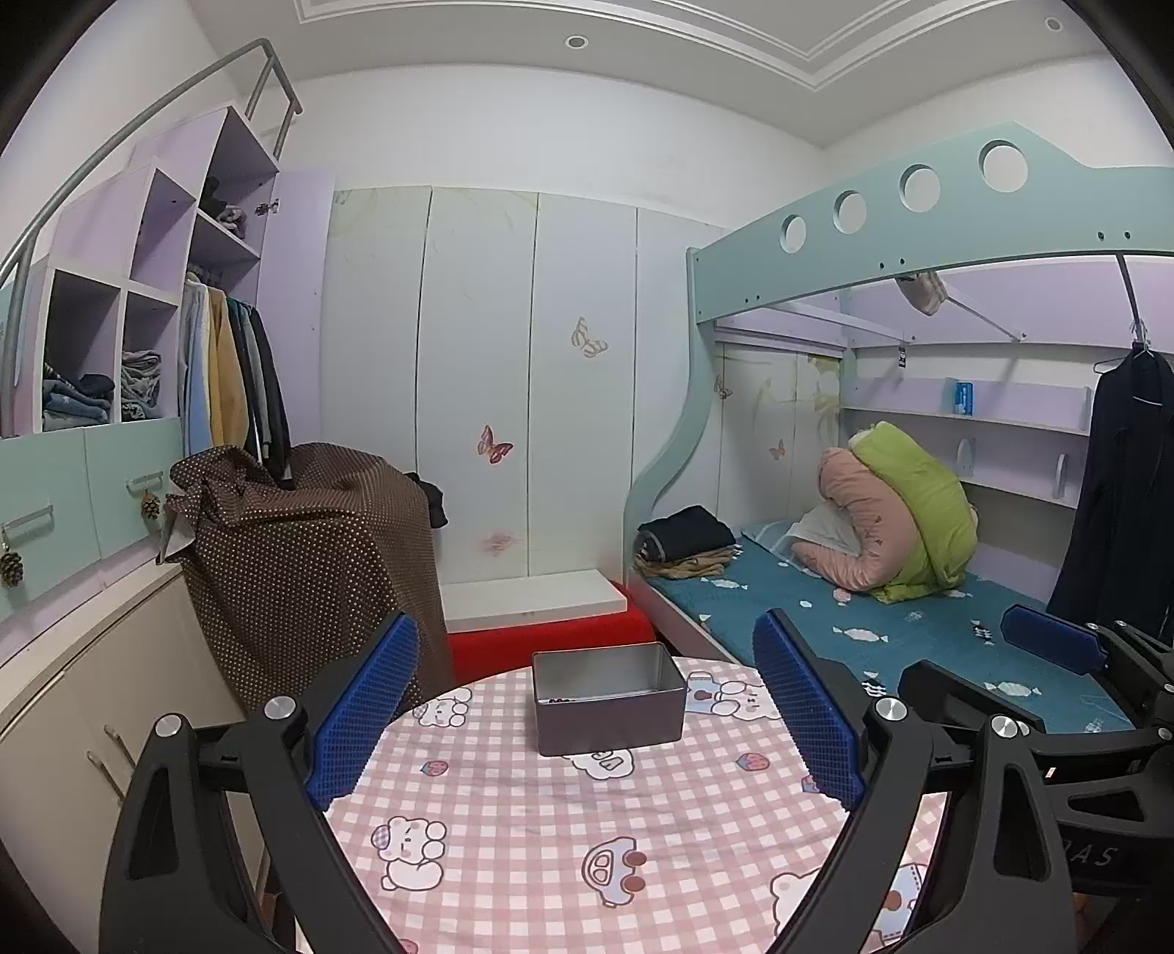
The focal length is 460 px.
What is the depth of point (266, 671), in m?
0.771
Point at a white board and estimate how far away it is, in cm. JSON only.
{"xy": [585, 246], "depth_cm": 156.3}
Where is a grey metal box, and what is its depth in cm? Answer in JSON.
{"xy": [633, 680], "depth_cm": 48.9}
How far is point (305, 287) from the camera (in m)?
1.225
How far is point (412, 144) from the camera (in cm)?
128.2
